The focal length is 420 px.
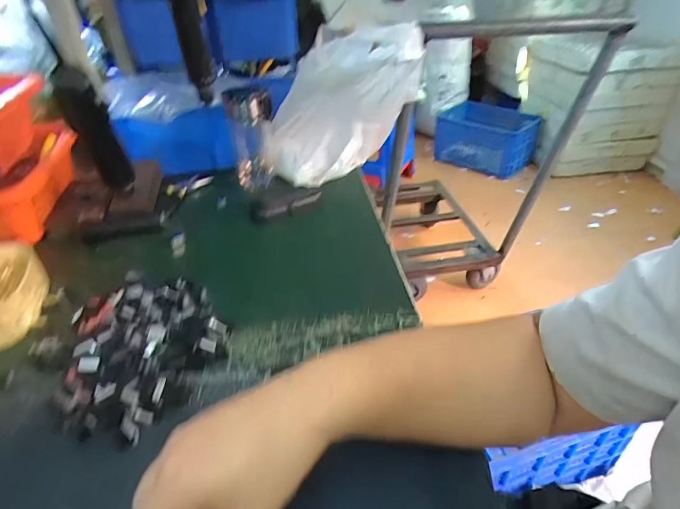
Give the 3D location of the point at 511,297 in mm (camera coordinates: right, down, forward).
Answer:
(729, 184, 1784)

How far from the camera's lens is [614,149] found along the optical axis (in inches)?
89.54

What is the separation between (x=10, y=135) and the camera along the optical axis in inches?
22.80

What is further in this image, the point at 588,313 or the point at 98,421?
the point at 98,421

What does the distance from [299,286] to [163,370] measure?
0.41 m

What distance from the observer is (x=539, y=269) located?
1814 mm

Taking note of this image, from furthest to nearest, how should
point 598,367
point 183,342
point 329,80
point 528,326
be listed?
point 329,80 > point 183,342 > point 528,326 > point 598,367

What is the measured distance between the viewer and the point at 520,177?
2.28 m

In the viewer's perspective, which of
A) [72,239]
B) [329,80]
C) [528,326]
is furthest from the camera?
[329,80]

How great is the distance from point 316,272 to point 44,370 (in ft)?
1.44

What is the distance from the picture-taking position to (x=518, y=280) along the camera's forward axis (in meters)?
1.79

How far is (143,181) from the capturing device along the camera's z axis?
0.63m

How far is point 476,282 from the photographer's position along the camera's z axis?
1.55 metres

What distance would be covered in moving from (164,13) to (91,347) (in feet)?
1.94

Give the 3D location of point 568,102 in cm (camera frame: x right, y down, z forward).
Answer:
(119.9, -79.7, 220.4)

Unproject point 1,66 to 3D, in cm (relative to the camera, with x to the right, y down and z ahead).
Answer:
(-60.0, -33.4, 74.5)

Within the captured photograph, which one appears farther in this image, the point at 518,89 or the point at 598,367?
the point at 518,89

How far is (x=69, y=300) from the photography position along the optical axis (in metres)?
0.49

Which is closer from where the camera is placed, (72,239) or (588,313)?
(588,313)

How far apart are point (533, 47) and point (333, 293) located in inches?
93.18

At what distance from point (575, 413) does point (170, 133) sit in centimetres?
72.4

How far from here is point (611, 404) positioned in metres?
0.30

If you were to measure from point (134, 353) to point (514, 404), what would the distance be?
0.34 meters
